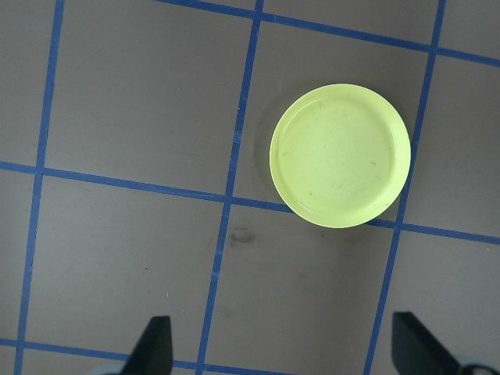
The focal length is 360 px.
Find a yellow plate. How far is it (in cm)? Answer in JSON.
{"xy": [339, 154], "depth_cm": 47.7}
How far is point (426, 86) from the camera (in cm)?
47.7
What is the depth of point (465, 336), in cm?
52.1
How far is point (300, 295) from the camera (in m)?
0.50
